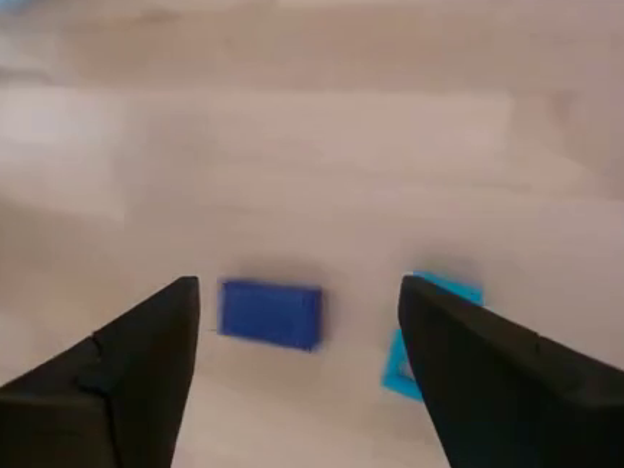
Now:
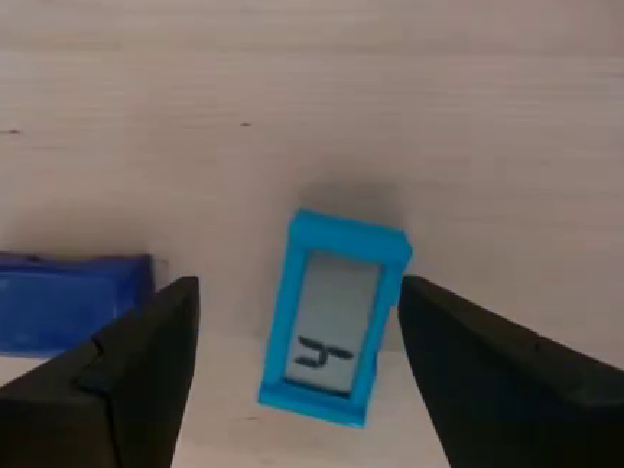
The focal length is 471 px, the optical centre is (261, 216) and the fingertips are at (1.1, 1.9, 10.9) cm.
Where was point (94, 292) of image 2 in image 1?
[289, 304]
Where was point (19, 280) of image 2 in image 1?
[246, 294]
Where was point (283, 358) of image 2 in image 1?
[397, 360]
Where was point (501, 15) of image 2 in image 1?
[545, 170]
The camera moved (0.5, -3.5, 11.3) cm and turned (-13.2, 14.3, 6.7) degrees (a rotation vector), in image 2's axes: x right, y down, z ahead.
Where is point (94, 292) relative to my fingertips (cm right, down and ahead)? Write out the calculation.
Match in image 1: (289, 304)
Lens distortion: small
Without the rotation = (289, 304) rotated by (13.2, -14.3, -6.7) degrees = (174, 198)
Parallax in y = 198 - 292 = -94 px
Pixels from centre = 198 - 216 = -18 px
Depth = (focal length * move down - pixels from centre * move ahead) / parallax = (471 * (-3.5) - (-18) * 11.3) / (-94) = (-1648.5 - (-203.4)) / (-94) = -1445.1 / (-94) = 15.4 cm
Right of the camera = (x - centre x) * depth / focal length = (94 - 261) * 15.4 / 471 = -5.5 cm
Down from the camera = (y - centre y) * depth / focal length = (292 - 216) * 15.4 / 471 = 2.5 cm
From the fingertips = (right, down, depth) - fingertips = (-5.5, 2.5, 15.4) - (1.1, 1.9, 10.9) = (-6.6, 0.6, 4.5) cm
If I closed now, would that point be between the fingertips? no
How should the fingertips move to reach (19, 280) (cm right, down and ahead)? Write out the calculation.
Match in image 1: (246, 294)
Lens distortion: small
Without the rotation = (246, 294) rotated by (13.2, -14.3, -6.7) degrees = (129, 194)
Parallax in x = 129 - 19 = 110 px
Pixels from centre = 129 - 261 = -132 px
Depth = (focal length * move right - pixels from centre * move ahead) / parallax = (471 * 0.5 - (-132) * 11.3) / 110 = (235.5 - (-1491.6)) / 110 = 1727.1 / 110 = 15.7 cm
Right of the camera = (x - centre x) * depth / focal length = (19 - 261) * 15.7 / 471 = -8.1 cm
Down from the camera = (y - centre y) * depth / focal length = (280 - 216) * 15.7 / 471 = 2.1 cm
From the fingertips = (right, down, depth) - fingertips = (-8.1, 2.1, 15.7) - (1.1, 1.9, 10.9) = (-9.2, 0.2, 4.8) cm
If I closed now, would that point be between the fingertips? no
